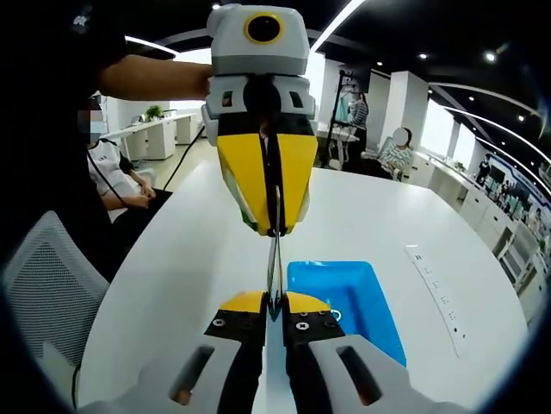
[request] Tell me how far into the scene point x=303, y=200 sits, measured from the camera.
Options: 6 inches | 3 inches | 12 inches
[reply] 3 inches
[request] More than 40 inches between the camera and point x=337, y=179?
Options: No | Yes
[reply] No
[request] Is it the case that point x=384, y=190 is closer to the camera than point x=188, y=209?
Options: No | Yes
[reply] No
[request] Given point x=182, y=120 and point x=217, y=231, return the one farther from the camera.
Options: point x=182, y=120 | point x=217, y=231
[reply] point x=182, y=120
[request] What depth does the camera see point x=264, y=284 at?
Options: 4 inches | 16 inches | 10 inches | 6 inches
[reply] 10 inches
